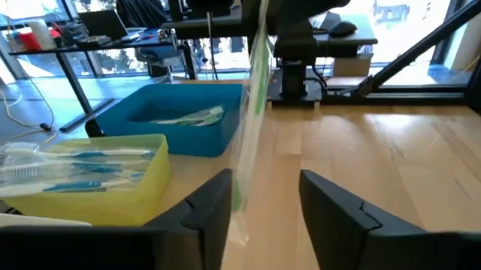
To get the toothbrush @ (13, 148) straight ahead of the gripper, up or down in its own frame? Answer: Go down.
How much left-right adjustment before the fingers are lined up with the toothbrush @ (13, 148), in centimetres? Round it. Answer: Estimate: 30 cm left.
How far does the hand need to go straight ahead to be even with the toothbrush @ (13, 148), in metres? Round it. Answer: Around 0.18 m forward.
